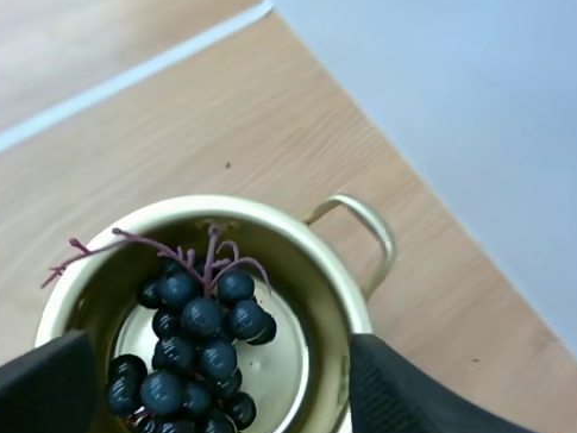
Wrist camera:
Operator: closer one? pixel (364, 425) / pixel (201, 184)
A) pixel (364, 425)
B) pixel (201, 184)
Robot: A)
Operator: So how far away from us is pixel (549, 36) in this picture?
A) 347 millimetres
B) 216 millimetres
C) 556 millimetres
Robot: B)
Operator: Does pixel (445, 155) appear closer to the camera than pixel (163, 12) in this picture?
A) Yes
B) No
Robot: A)
